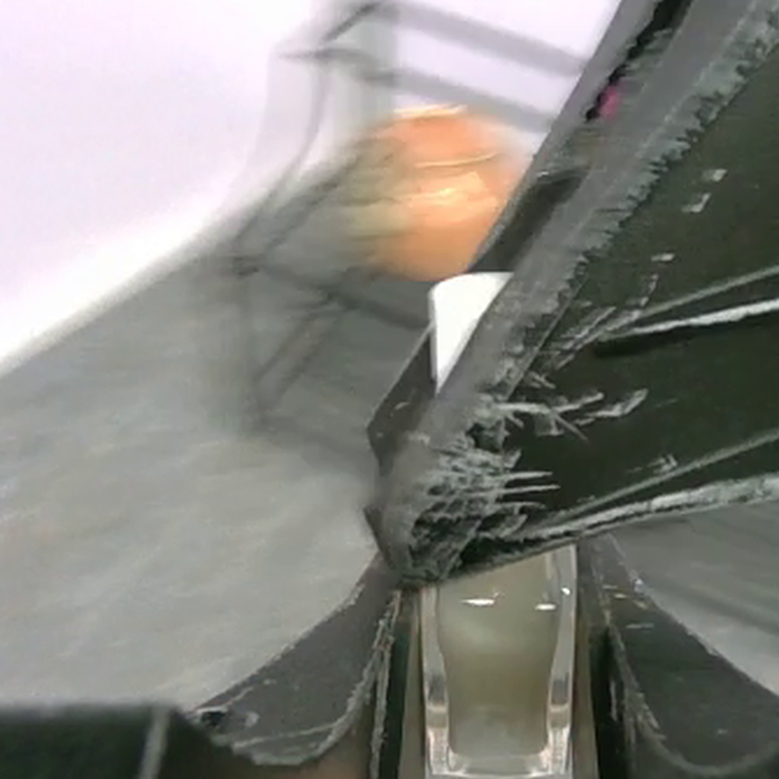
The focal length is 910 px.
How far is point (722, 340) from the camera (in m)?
0.102
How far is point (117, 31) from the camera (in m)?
0.675
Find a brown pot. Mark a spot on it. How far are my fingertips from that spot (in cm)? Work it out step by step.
Where the fingertips would meet: pixel (507, 547), depth ≈ 14.9 cm
Brown pot: pixel (440, 173), depth ≈ 56.7 cm
Forward = object depth − fingertip depth = 56.7 − 14.9 = 41.8 cm
Right of the fingertips ≈ -4.6 cm
Down from the fingertips ≈ -18.0 cm
Total distance = √(forward² + right² + down²) = √(41.8² + (-4.6)² + (-18.0)²) = 45.7 cm
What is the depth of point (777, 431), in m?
0.110
